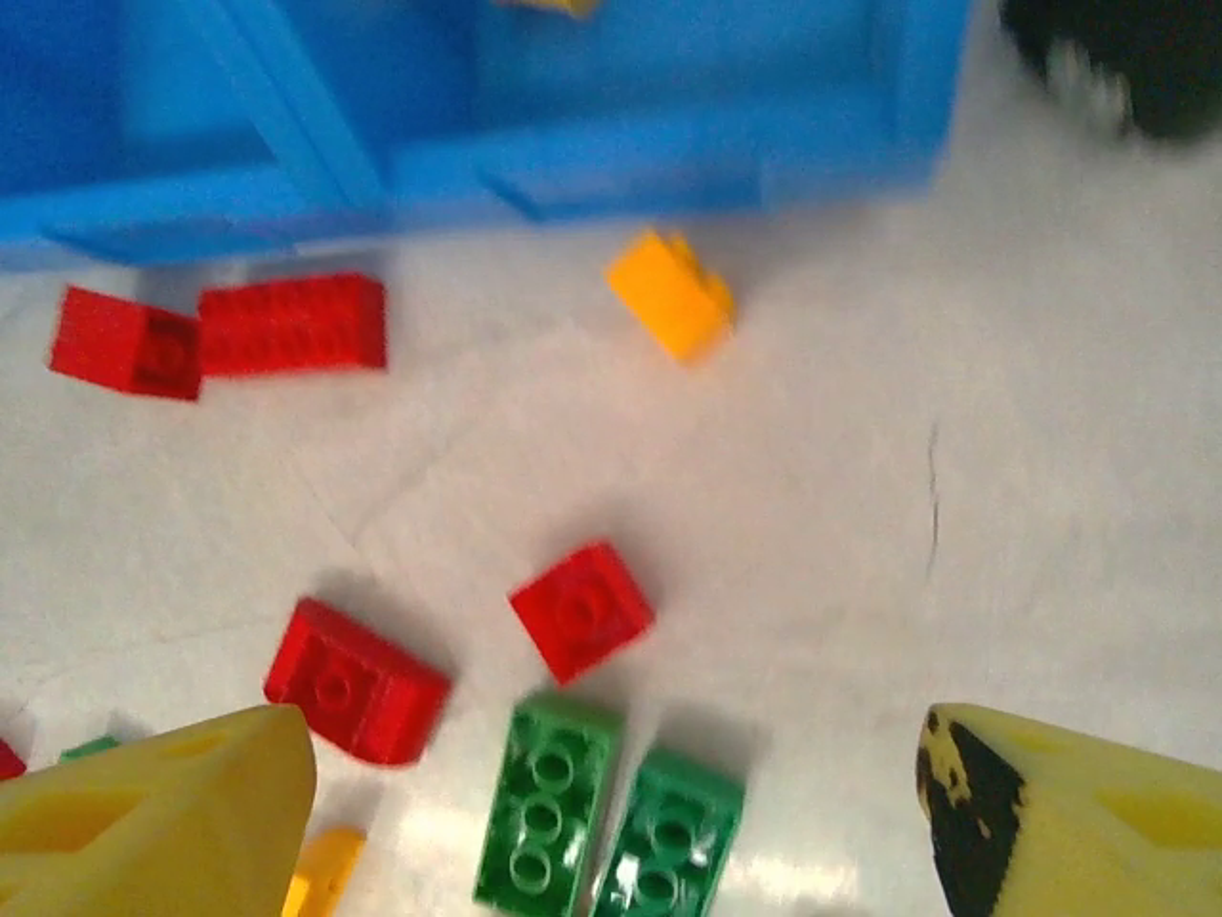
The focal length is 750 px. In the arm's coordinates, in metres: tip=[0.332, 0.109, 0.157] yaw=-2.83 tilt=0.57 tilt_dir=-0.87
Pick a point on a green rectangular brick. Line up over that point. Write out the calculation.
Green rectangular brick: pixel (684, 810)
Spot straight below the gripper: (723, 601)
Error right in the image ≈ -0.010 m
Error up in the image ≈ -0.058 m
Image right, in the arm's axes = (cos(yaw), sin(yaw)) = (cos(-2.83), sin(-2.83)) = (-0.952, -0.307)
Image up, in the arm's axes = (-sin(yaw), cos(yaw)) = (0.307, -0.952)
Move = error right × image right + error up × image up = -0.010 × (-0.952, -0.307) + (-0.058) × (0.307, -0.952) = (-0.008, 0.058) m
Target = tip + move = (0.332, 0.109) + (-0.008, 0.058) = (0.324, 0.167) m
Length of the move = √((-0.008)² + 0.058²) = 0.059 m
Lined up before moving (within 0.02 m)? 0.059 ≥ 0.02, so no
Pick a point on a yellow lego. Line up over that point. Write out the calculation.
Yellow lego: pixel (684, 304)
Spot straight below the gripper: (723, 601)
Error right in the image ≈ -0.004 m
Error up in the image ≈ 0.084 m
Image right, in the arm's axes = (cos(yaw), sin(yaw)) = (cos(-2.83), sin(-2.83)) = (-0.952, -0.307)
Image up, in the arm's axes = (-sin(yaw), cos(yaw)) = (0.307, -0.952)
Move = error right × image right + error up × image up = -0.004 × (-0.952, -0.307) + 0.084 × (0.307, -0.952) = (0.030, -0.079) m
Target = tip + move = (0.332, 0.109) + (0.030, -0.079) = (0.362, 0.030) m
Length of the move = √(0.030² + (-0.079)²) = 0.085 m
Lined up before moving (within 0.02 m)? 0.085 ≥ 0.02, so no
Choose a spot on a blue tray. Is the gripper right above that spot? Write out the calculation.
Blue tray: pixel (188, 128)
Spot straight below the gripper: (723, 601)
Error right in the image ≈ -0.198 m
Error up in the image ≈ 0.177 m
Image right, in the arm's axes = (cos(yaw), sin(yaw)) = (cos(-2.83), sin(-2.83)) = (-0.952, -0.307)
Image up, in the arm's axes = (-sin(yaw), cos(yaw)) = (0.307, -0.952)
Move = error right × image right + error up × image up = -0.198 × (-0.952, -0.307) + 0.177 × (0.307, -0.952) = (0.243, -0.108) m
Target = tip + move = (0.332, 0.109) + (0.243, -0.108) = (0.575, 0.001) m
Length of the move = √(0.243² + (-0.108)²) = 0.266 m
Lined up (within 0.02 m)? 0.266 ≥ 0.02, so no
